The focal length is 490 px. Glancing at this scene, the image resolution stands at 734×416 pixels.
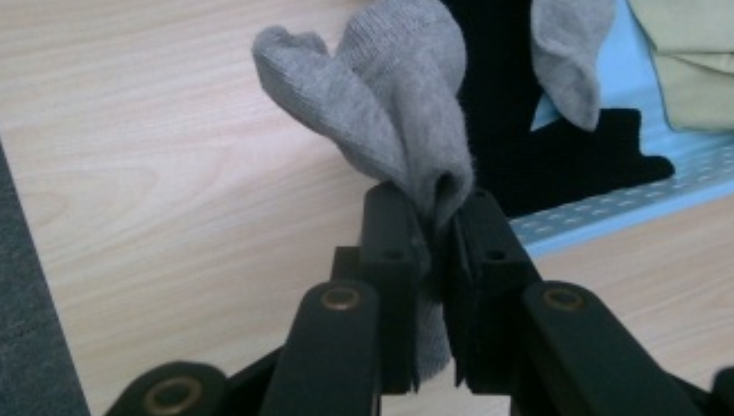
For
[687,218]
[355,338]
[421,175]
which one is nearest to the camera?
[355,338]

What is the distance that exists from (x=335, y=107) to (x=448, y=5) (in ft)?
0.640

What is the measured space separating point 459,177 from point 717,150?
28.3cm

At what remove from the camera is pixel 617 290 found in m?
0.313

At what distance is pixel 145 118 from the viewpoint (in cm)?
27.1

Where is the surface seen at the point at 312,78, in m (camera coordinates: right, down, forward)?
(-0.011, -0.027, 0.102)

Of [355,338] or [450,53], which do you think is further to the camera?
[450,53]

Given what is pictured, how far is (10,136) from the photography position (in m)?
0.263

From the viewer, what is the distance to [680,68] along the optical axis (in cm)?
30.2

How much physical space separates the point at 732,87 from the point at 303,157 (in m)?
0.269

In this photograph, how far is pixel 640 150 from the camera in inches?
11.59

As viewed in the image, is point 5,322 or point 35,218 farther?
point 5,322

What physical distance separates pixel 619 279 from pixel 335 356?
30.3 cm

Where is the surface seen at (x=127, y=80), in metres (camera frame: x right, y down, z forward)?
(-0.131, -0.070, 0.268)

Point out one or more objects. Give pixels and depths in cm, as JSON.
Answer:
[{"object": "black garment", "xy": [497, 55], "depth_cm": 28.0}, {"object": "grey sock", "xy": [396, 109], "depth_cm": 11.0}, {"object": "light-blue basket", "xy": [624, 200], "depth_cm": 24.3}]

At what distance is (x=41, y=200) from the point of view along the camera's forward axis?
26.7 cm

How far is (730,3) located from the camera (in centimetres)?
29.3

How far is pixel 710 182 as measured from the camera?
0.758ft
